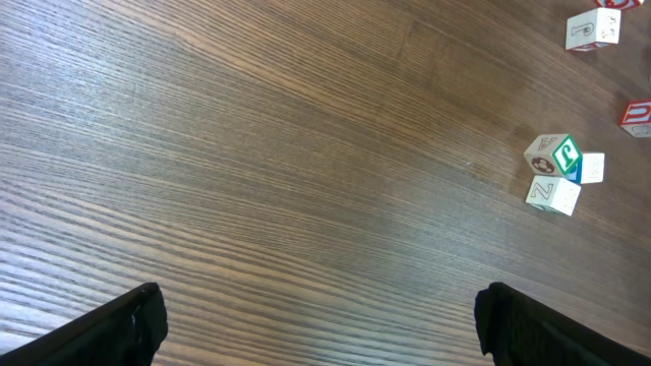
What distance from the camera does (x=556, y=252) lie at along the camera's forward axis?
357 mm

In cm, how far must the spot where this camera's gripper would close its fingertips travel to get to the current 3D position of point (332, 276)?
18.9

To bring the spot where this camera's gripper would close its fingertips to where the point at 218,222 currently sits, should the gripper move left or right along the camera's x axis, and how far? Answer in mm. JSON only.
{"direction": "left", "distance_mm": 79}

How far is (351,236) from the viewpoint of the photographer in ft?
0.921

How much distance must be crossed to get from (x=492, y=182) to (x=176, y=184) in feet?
0.927

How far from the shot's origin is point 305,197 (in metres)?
0.266

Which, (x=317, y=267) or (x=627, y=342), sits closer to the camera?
(x=317, y=267)

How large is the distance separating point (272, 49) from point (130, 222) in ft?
0.527

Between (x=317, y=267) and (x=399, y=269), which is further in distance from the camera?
(x=399, y=269)

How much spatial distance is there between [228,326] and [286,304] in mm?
48

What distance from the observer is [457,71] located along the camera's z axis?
29.7 centimetres

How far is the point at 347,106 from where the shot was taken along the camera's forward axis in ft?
0.882

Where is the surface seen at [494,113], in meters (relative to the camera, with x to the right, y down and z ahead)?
(0.161, -0.067, 0.313)

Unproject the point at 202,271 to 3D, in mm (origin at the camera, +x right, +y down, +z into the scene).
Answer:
(-92, 66, 247)

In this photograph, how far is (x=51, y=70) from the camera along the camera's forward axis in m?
0.207

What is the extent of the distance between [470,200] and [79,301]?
1.072 ft

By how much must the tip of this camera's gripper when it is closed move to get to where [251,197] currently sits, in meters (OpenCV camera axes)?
(-0.056, -0.023, 0.157)

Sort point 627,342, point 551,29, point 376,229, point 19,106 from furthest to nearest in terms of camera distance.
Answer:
point 627,342, point 551,29, point 376,229, point 19,106

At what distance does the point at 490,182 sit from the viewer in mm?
320

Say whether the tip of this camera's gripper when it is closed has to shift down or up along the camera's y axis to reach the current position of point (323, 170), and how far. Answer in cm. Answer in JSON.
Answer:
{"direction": "up", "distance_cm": 4.4}

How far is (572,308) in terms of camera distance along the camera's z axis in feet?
1.224

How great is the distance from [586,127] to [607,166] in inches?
2.25

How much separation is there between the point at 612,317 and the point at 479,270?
221mm

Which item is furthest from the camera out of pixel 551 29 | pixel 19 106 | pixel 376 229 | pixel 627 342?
pixel 627 342

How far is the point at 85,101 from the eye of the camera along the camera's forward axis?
21.4 cm

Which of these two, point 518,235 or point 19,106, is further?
point 518,235

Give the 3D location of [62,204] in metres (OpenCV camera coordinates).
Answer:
(-0.174, 0.014, 0.216)
